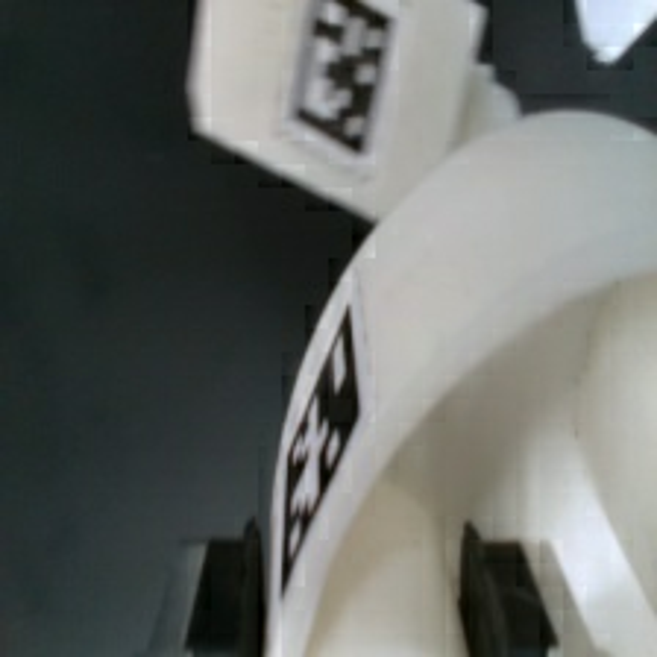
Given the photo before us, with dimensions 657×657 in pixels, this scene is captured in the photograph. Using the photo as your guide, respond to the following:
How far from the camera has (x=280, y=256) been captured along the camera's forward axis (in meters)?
0.16

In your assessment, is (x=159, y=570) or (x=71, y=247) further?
(x=159, y=570)

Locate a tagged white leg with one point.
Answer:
(329,83)

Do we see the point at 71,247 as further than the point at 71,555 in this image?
No

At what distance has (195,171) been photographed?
0.15 meters

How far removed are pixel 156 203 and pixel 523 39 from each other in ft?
0.41

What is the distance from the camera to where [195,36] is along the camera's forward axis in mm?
142

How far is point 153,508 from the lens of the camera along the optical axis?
0.565 ft

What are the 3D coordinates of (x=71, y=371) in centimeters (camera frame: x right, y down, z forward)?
(-8.9, 0.9, 15.9)

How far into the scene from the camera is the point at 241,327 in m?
0.16

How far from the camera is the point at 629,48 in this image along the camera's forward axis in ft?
0.51

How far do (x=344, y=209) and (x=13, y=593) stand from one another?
0.15 metres

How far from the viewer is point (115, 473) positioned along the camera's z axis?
16.8cm

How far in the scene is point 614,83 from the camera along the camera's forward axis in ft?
0.52

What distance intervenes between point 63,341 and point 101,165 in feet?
0.12

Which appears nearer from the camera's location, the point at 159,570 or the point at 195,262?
the point at 195,262

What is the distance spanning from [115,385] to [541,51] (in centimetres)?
15.7

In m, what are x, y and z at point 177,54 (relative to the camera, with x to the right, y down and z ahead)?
(-0.048, -0.047, 0.143)
